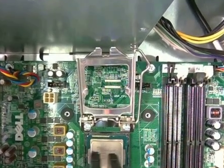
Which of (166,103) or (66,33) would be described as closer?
(66,33)

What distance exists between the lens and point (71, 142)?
17.8cm

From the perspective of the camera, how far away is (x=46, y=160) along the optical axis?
18.3 centimetres

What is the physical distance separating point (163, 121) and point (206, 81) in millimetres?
50

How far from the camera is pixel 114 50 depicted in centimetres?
15.9

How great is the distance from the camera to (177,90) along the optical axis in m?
0.186

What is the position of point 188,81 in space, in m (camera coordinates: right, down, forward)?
(0.067, -0.002, 0.184)

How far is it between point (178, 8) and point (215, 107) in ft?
0.326

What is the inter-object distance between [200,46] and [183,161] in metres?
0.109

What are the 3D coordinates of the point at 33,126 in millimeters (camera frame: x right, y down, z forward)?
(-74, 40, 185)

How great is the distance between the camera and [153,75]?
0.190 metres

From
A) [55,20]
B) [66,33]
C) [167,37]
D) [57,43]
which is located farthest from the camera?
[167,37]

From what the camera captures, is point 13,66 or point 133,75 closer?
point 133,75

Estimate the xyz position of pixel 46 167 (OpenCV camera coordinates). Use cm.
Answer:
(-6.2, 8.0, 18.3)

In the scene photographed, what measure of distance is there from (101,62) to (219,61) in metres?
0.115

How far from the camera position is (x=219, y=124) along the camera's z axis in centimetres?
18.0

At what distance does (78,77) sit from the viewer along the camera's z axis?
16.7cm

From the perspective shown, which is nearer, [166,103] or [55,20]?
[55,20]

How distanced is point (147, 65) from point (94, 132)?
78 mm

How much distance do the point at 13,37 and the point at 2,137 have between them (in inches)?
4.03

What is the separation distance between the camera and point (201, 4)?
0.205m

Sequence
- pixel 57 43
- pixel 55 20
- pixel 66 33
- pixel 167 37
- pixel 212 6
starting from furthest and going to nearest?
pixel 212 6 → pixel 167 37 → pixel 57 43 → pixel 66 33 → pixel 55 20

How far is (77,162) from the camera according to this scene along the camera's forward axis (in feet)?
0.604
